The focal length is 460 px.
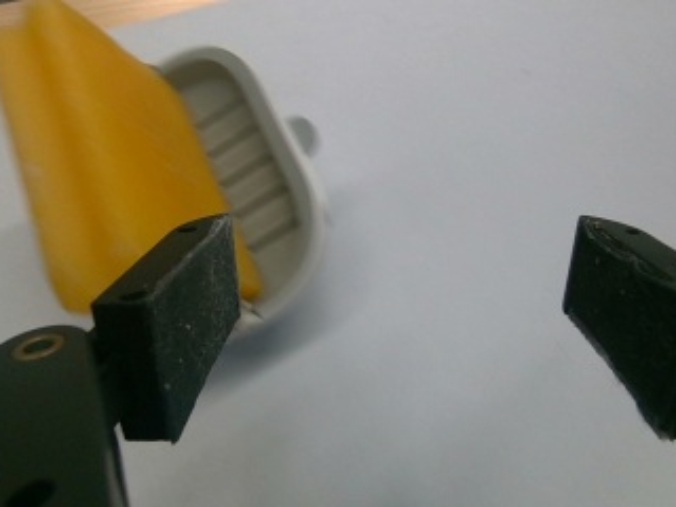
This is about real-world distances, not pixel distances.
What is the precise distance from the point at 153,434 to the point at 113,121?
0.110 meters

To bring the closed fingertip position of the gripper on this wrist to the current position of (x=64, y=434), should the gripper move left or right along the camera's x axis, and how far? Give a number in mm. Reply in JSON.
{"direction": "left", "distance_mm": 46}

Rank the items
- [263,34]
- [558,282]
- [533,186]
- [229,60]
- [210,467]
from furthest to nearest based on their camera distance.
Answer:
[263,34], [533,186], [558,282], [229,60], [210,467]

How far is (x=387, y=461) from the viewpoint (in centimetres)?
19.5

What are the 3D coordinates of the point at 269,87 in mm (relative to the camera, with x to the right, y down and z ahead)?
(-39, -97, 271)

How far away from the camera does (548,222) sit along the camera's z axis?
255 mm

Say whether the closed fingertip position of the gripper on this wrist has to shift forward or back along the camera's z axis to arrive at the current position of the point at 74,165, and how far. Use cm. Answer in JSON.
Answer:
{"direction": "forward", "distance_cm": 2.9}

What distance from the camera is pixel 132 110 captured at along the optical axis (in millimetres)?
166

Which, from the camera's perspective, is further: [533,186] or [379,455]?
[533,186]

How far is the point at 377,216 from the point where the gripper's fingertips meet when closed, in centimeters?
13.8

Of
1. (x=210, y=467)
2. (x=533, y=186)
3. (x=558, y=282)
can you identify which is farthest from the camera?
(x=533, y=186)

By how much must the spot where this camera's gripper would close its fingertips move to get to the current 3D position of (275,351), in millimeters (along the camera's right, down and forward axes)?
(-41, 49, 103)

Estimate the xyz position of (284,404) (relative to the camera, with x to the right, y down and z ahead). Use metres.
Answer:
(-0.023, 0.065, 0.201)

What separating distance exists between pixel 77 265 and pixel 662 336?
12.7 cm

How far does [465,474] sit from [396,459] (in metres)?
0.032

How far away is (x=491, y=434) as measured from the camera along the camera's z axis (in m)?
0.204

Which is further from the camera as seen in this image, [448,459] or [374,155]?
[374,155]

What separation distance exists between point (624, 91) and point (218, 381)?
12.65 inches

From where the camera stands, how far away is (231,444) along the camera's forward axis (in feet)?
0.631

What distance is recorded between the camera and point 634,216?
0.264 metres

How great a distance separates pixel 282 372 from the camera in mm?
206

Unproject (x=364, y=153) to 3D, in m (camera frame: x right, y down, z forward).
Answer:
(0.016, -0.057, 0.260)

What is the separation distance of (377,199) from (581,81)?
7.30 inches

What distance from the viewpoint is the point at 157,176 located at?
0.518 ft

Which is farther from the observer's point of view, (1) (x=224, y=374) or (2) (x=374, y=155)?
(2) (x=374, y=155)

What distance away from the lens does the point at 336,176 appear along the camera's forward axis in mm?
252

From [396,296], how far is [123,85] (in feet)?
0.475
